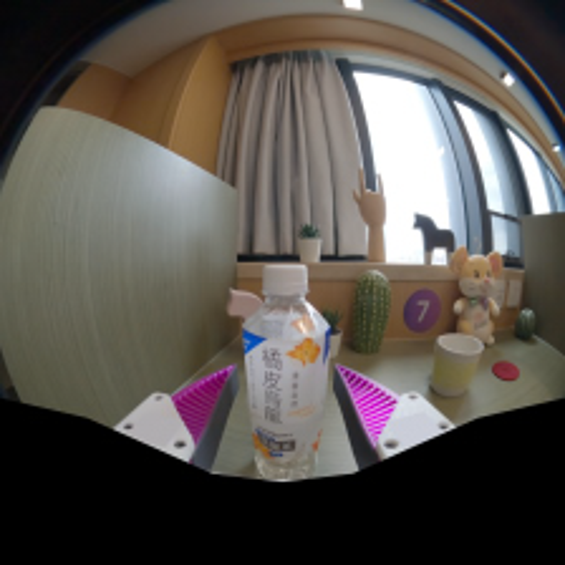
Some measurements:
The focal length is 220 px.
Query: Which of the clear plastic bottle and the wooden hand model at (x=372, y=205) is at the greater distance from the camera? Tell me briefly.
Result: Looks like the wooden hand model.
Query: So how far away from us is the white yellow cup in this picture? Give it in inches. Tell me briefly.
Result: 9.2 inches.
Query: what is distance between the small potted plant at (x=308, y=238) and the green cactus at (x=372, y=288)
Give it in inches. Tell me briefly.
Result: Straight line: 8.1 inches.
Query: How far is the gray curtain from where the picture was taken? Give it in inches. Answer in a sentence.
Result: That's 30.6 inches.
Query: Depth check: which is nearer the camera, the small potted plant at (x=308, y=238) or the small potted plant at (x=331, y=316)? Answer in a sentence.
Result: That's the small potted plant at (x=331, y=316).
